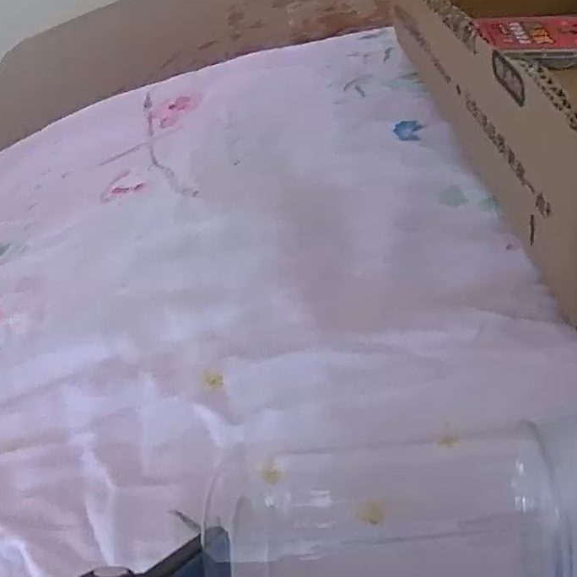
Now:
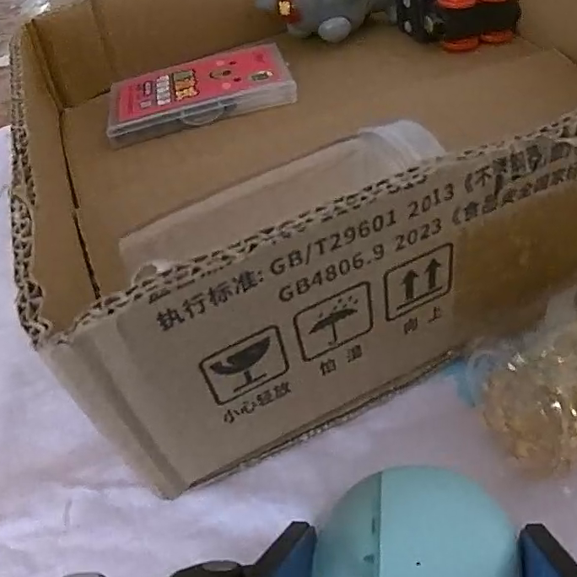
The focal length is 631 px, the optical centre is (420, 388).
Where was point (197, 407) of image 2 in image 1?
out of view
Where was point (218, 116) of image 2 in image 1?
[571, 64]
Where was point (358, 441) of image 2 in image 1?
out of view
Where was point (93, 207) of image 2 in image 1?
hidden
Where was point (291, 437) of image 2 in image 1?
out of view
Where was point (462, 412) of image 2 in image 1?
out of view
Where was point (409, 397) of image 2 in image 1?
out of view
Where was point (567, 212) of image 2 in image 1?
out of view
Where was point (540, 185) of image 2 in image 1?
out of view
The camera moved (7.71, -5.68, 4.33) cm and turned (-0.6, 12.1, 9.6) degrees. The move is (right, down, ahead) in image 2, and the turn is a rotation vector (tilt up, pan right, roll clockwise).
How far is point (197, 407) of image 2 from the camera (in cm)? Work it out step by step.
Match in image 1: out of view, so can't triangulate
Depth ≈ 14.3 cm
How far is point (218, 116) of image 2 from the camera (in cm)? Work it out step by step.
Match in image 1: (571, 64)
Lens distortion: too large to triangulate
Depth ≈ 25.0 cm
